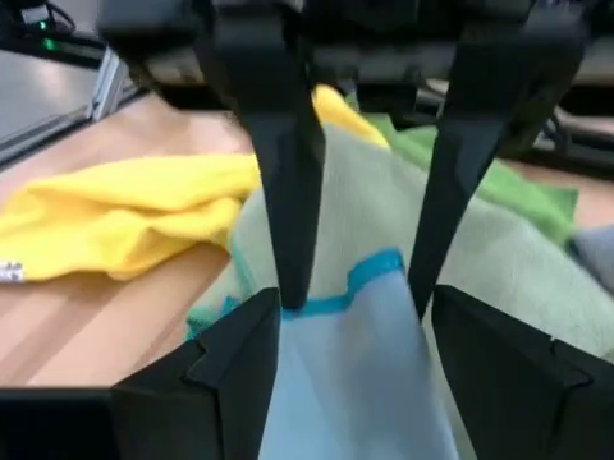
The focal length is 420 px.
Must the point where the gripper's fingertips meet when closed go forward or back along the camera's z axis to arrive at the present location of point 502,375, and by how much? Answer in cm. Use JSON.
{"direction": "back", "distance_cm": 3.6}

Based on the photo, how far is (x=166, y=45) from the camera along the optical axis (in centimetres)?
13.8

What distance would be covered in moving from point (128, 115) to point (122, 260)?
0.249 metres

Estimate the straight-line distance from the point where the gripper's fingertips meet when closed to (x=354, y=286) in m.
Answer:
0.008

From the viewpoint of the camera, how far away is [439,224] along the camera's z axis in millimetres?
111

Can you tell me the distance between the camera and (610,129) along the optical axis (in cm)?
42.7

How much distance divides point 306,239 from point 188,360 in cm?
6.4

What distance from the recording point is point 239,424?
71 millimetres

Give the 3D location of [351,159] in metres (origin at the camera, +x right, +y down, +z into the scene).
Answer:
(0.025, -0.040, 0.232)

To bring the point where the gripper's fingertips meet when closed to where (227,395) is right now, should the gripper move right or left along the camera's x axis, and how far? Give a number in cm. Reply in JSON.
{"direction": "left", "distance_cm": 2.5}

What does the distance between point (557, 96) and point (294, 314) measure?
9.6cm

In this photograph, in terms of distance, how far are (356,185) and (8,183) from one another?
29.6cm

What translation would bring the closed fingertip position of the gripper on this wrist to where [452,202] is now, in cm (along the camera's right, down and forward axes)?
(2.6, -2.6, 0.2)

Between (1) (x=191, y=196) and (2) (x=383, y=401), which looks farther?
(1) (x=191, y=196)

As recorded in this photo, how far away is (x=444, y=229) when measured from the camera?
4.36 inches

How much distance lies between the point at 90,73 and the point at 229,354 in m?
0.613

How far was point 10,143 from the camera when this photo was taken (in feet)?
1.287

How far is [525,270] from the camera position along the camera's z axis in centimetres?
19.2

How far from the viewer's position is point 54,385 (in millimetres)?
210

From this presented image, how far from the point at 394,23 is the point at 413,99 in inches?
1.31

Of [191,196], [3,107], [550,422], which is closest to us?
[550,422]

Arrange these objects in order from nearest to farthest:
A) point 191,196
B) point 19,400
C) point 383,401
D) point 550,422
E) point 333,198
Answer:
point 19,400 → point 550,422 → point 383,401 → point 333,198 → point 191,196

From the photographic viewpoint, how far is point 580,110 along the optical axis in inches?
5.72

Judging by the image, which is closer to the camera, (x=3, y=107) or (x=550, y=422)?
(x=550, y=422)

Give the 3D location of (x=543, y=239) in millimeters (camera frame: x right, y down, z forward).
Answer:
(120, 5, 208)

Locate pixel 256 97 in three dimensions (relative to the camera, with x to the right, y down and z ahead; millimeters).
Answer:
(-15, -40, 124)

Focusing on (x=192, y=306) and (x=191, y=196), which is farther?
(x=191, y=196)
